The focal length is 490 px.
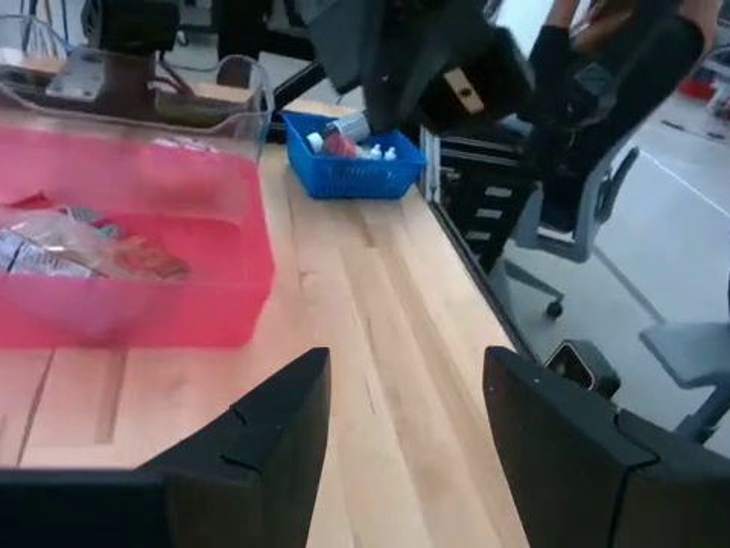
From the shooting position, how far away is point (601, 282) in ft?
7.480

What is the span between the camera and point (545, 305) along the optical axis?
2.024 meters

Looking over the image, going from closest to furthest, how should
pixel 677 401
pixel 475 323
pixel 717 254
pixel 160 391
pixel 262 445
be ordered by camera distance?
pixel 262 445, pixel 160 391, pixel 475 323, pixel 677 401, pixel 717 254

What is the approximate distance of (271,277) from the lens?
0.333 metres

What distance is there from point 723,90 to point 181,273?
623.4 centimetres

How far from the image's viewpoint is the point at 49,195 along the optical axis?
0.421 metres

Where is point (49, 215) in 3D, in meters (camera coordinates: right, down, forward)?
(-0.234, -0.043, 0.363)

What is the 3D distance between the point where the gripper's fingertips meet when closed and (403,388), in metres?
0.270

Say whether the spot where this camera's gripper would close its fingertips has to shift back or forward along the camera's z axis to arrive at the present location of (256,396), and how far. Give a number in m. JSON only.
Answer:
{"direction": "back", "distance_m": 0.031}

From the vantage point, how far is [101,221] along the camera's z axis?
398 mm

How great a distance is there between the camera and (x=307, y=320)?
1.324ft

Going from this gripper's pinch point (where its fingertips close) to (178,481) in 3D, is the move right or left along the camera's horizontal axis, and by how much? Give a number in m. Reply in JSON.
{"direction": "left", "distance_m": 0.024}

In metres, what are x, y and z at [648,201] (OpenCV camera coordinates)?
(1.897, -0.483, 3.275)

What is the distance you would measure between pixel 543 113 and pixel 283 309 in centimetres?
55.3

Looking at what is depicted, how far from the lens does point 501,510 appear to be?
0.311 metres

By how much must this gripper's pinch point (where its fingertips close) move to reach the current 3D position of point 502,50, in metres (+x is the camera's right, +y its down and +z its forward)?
(0.055, -0.126, 0.125)

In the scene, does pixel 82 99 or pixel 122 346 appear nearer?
pixel 122 346

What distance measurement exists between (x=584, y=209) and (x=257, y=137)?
130.3cm

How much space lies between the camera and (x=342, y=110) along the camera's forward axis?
0.767 meters

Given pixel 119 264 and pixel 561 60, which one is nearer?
pixel 119 264

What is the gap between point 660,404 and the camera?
67.80 inches

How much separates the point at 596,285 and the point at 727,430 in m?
0.774

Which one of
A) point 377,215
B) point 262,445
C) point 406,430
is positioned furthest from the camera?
point 377,215

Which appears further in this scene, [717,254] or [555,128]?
[717,254]

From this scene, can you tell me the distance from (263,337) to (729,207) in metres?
4.308

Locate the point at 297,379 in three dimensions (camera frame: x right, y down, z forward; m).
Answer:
(-0.012, 0.018, 0.085)

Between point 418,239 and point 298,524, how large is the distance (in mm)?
482
